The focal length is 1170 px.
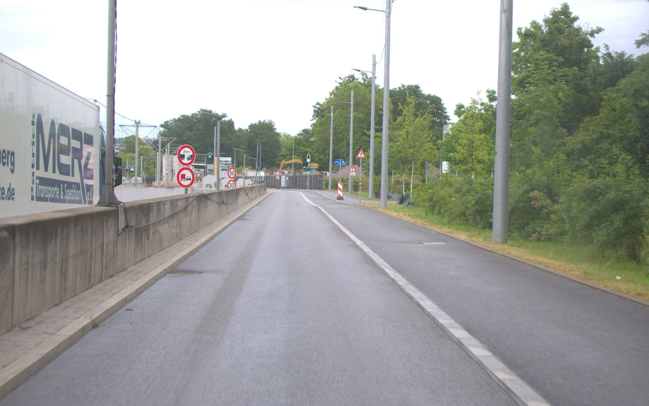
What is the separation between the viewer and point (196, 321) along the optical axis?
1189cm

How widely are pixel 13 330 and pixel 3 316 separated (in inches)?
10.7

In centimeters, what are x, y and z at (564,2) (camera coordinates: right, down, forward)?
(942, -781, 4609)

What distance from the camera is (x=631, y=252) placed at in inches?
855

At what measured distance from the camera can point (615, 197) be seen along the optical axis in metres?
22.0

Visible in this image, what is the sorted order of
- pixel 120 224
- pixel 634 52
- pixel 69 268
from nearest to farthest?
1. pixel 69 268
2. pixel 120 224
3. pixel 634 52

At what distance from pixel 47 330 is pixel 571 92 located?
98.2 feet

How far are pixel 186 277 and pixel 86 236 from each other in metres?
3.55

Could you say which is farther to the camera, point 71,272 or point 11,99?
point 11,99

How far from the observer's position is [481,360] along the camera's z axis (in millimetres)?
9633

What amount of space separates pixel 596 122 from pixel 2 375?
2831cm

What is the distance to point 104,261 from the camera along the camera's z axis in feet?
48.7

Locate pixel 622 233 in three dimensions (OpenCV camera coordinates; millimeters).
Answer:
(5592, 560, 22023)

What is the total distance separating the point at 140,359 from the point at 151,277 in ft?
21.4

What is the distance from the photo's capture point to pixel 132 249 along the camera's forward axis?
1744cm

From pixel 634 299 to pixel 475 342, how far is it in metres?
4.07

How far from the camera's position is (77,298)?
12828 millimetres

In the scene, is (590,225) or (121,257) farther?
(590,225)

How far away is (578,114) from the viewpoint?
36658mm

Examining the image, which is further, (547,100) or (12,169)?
(547,100)

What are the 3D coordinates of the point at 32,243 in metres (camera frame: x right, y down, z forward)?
(-2.70, 0.37, 10.85)

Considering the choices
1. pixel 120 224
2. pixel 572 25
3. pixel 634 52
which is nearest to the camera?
pixel 120 224

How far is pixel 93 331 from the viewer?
35.9ft
